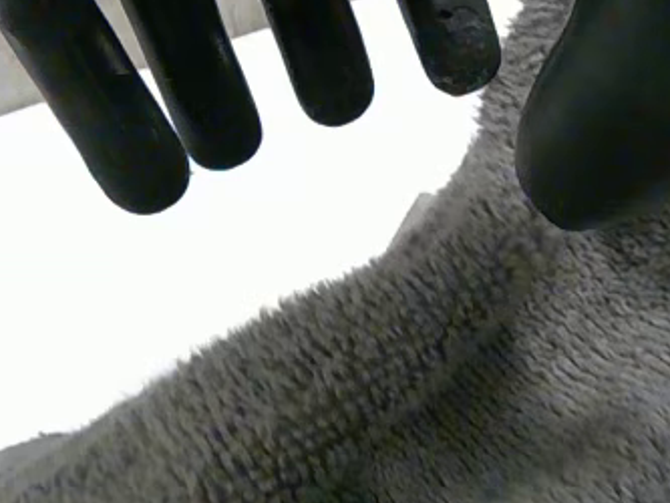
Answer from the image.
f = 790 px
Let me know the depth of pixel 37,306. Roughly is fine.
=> ~36 centimetres.
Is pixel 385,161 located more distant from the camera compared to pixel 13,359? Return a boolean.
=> True
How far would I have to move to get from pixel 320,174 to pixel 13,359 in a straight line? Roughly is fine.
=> ~16 centimetres.
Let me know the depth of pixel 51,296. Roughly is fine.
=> ~37 centimetres.
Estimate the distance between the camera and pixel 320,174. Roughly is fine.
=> ~40 centimetres.
